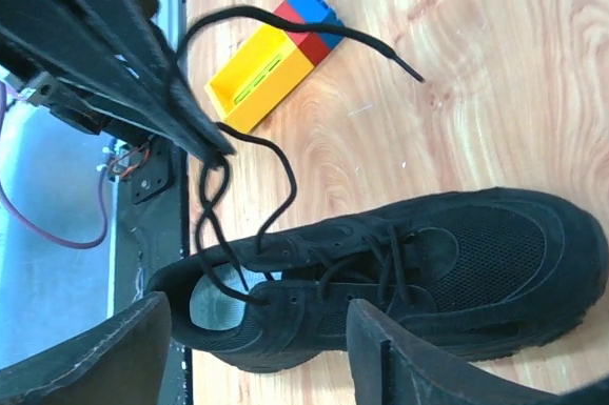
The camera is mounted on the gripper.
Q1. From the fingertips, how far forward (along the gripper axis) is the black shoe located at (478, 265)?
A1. 5.5 centimetres along the approach axis.

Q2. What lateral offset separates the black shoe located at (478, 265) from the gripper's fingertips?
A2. Close to 10.6 centimetres right.

